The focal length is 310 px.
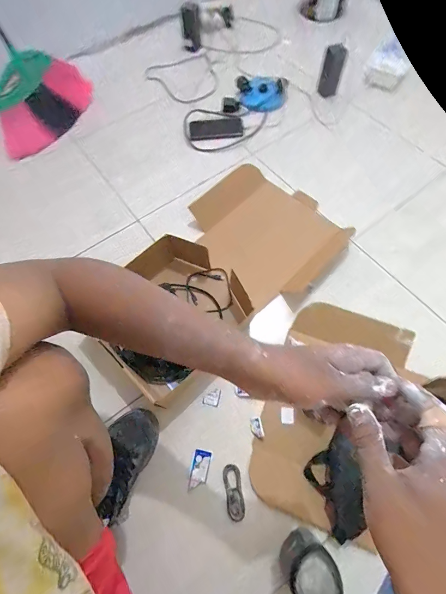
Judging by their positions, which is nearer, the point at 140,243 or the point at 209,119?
the point at 140,243

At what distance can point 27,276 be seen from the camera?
1.017ft

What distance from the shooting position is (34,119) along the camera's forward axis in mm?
1135

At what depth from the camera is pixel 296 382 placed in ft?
0.89

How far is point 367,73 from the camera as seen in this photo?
1.06 meters

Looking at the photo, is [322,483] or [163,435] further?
[163,435]

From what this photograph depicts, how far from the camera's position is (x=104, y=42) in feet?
3.87

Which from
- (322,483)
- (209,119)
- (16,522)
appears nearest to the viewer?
(16,522)

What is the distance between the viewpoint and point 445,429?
23.1 cm

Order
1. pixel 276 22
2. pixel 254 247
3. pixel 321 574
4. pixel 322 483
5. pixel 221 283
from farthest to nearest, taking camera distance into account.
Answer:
pixel 276 22, pixel 254 247, pixel 221 283, pixel 322 483, pixel 321 574

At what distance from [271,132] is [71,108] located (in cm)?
85.4

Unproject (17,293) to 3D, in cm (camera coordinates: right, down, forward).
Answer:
(-20.2, -0.3, 30.4)

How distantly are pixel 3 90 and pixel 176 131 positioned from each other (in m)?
0.58

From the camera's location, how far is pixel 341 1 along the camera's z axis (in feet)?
4.12

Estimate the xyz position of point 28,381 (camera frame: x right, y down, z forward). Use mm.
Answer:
(-149, 65, 236)

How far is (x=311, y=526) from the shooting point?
0.58 meters

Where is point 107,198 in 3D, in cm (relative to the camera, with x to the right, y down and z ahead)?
(-38.3, -32.5, 101.9)

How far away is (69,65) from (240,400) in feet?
4.24

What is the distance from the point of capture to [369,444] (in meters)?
0.24

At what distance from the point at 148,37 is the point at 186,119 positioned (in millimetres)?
455

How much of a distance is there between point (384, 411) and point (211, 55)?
1393mm

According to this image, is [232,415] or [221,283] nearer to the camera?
[232,415]

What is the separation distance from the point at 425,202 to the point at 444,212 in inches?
2.29
